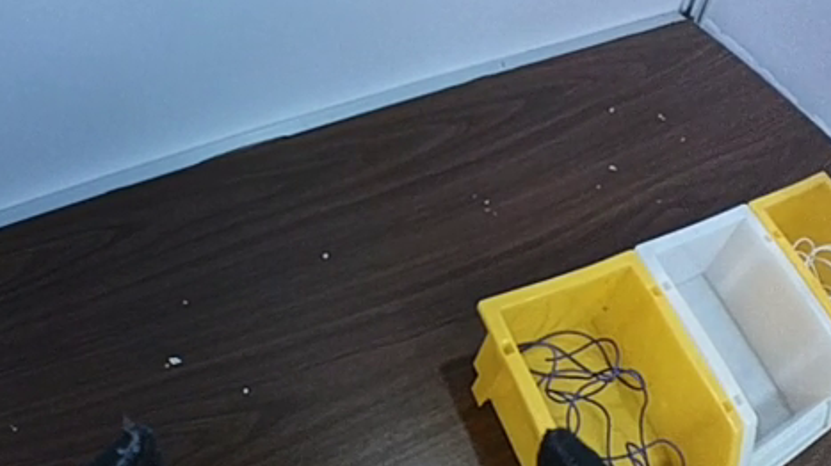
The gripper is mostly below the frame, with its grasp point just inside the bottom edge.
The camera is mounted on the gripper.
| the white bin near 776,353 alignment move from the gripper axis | right: 325 millimeters; down: 197 millimeters |
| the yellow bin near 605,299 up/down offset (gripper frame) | down: 158 millimeters |
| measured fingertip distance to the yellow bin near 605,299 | 335 millimeters |
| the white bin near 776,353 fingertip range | 429 millimeters |
